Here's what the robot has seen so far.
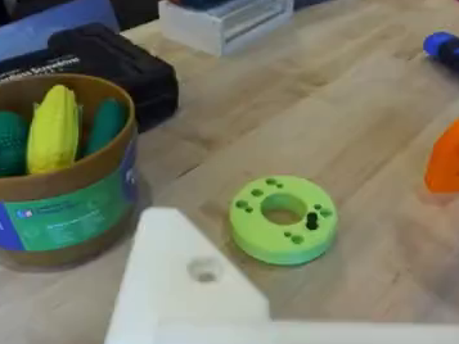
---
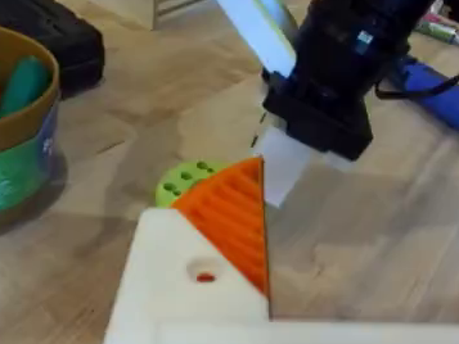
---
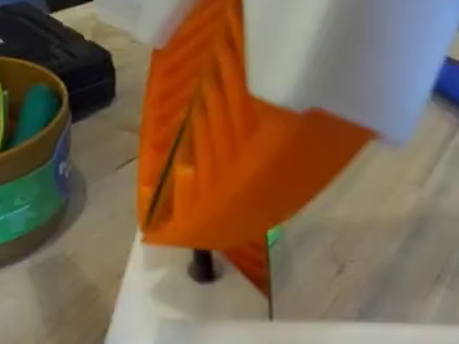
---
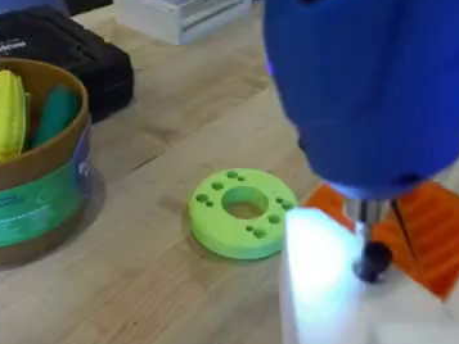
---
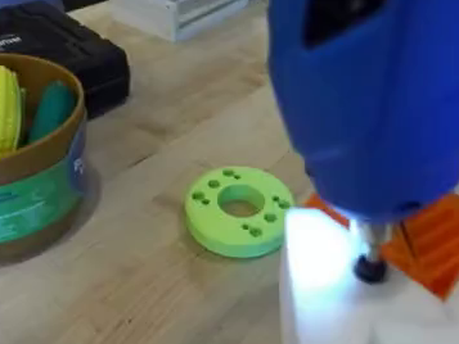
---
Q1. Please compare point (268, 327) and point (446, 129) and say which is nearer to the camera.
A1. Point (446, 129)

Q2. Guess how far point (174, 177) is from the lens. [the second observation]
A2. About 37.7 cm

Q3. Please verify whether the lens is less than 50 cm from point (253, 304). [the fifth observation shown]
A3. Yep

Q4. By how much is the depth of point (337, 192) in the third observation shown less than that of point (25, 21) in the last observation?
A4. 8.5 cm

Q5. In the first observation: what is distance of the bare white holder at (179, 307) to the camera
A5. About 10.0 cm

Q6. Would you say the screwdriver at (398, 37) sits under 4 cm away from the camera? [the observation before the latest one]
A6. Nope

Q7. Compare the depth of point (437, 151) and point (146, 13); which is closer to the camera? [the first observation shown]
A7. Point (437, 151)

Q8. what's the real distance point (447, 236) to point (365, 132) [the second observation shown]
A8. About 20.5 cm

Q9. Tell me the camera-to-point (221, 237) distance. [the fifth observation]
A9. About 34.5 cm

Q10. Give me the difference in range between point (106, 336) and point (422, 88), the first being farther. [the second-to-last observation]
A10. About 20.5 cm

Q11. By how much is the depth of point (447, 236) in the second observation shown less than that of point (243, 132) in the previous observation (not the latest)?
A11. 7.5 cm

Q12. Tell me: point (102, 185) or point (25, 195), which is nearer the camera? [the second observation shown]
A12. Point (25, 195)

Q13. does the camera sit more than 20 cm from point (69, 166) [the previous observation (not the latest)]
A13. Yep

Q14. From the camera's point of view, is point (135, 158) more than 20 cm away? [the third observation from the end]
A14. Yep

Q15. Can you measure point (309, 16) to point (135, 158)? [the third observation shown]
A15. About 36.5 cm

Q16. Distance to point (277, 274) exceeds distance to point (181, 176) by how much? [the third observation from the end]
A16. About 21.3 cm

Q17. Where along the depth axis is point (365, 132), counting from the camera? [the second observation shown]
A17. About 25.6 cm

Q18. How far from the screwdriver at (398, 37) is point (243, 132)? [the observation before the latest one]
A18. About 38.6 cm

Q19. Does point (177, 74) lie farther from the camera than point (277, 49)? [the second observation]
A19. Yep

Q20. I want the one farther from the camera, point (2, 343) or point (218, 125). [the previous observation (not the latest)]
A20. Point (218, 125)

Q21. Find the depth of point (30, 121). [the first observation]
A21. About 39.8 cm

